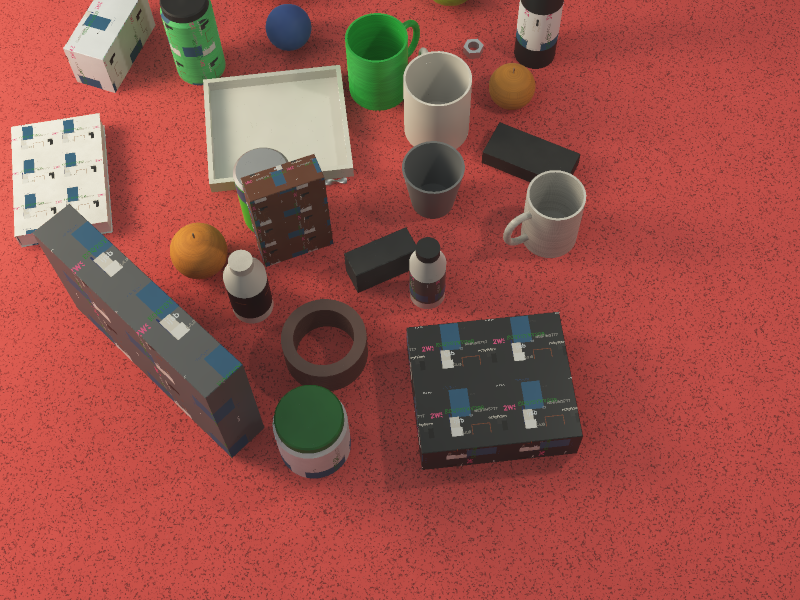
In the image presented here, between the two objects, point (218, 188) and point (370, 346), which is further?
point (218, 188)

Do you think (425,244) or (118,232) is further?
(118,232)

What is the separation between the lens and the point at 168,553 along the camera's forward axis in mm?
1329

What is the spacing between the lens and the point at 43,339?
4.785 feet

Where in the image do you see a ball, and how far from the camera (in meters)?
[288,27], 1.613 meters

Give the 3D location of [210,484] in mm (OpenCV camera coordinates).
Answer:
(-229, 223, 1367)

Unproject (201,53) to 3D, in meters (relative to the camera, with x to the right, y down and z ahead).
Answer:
(-0.277, -0.343, 1.575)

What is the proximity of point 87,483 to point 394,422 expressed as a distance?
0.38m

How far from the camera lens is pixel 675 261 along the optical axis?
1497 millimetres

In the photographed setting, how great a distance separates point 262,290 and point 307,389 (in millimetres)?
161

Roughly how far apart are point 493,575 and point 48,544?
20.68 inches

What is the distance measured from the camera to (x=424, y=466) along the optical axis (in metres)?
1.36

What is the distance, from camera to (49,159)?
5.087ft

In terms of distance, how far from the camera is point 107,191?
1.55 m

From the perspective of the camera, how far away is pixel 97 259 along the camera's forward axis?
1.29m

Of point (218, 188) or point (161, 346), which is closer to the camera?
point (161, 346)

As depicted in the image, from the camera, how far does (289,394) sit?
1312 mm

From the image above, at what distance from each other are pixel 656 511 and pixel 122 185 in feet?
2.73
